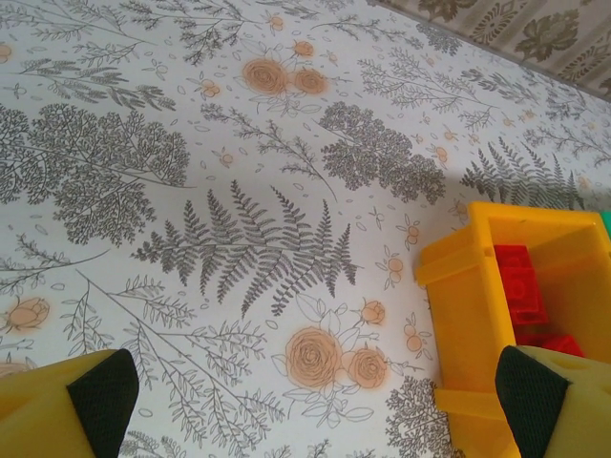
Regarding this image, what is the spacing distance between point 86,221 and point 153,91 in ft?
0.39

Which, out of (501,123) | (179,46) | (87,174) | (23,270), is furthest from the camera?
(501,123)

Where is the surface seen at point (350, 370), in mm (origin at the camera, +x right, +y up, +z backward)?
(29, -98, -258)

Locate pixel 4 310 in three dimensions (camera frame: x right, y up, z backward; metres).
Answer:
(-0.175, -0.047, -0.211)

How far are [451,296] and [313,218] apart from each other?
116 millimetres

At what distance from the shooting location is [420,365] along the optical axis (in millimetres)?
274

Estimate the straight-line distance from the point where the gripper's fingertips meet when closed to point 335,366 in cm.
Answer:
17.4

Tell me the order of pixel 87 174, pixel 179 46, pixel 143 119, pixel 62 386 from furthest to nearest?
pixel 179 46 → pixel 143 119 → pixel 87 174 → pixel 62 386

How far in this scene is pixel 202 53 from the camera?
0.32 meters

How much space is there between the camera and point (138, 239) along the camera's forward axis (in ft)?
0.81

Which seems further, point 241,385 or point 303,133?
point 303,133

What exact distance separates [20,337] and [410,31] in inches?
17.58

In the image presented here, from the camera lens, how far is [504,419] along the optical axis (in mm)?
208

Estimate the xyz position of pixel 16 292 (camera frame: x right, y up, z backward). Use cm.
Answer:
(-17.2, -3.7, -21.6)

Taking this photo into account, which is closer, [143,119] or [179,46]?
[143,119]

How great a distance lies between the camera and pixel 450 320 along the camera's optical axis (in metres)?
0.27

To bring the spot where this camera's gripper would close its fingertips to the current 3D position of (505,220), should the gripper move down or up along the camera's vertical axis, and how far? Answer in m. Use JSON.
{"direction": "up", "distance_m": 0.040}

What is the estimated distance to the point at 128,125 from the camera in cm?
27.4

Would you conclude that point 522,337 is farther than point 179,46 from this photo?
No

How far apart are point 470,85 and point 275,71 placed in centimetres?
22.3

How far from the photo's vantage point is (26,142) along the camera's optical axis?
24.8 centimetres

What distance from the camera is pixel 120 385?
88 millimetres

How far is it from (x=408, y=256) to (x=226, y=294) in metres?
0.15

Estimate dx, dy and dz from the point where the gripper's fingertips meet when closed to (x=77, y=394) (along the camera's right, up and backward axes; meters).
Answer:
(-0.047, 0.002, 0.021)

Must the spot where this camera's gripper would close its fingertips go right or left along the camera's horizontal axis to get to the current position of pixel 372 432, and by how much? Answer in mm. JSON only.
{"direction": "right", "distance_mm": 41}

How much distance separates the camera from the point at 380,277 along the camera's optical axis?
291mm

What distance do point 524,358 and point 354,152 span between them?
264mm
